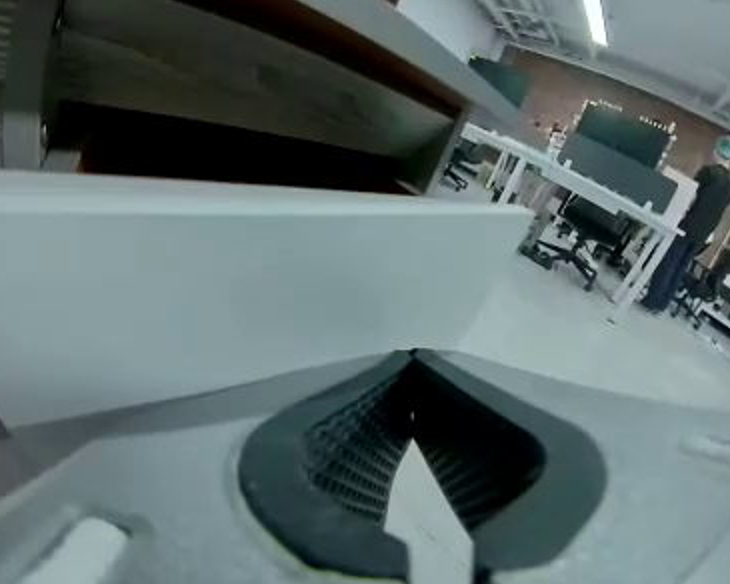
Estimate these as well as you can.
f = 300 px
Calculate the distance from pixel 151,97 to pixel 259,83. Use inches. Around 1.7 inches.
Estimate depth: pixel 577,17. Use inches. Around 84.2 inches.
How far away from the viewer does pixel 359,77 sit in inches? Around 4.5 inches.
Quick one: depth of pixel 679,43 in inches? Around 56.8 inches.
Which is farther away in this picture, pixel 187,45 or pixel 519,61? Pixel 519,61.
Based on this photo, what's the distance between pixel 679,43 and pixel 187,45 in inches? Around 178.9 inches.
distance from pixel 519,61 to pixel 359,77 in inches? Around 213.9 inches.
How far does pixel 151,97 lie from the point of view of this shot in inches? Around 3.4 inches.
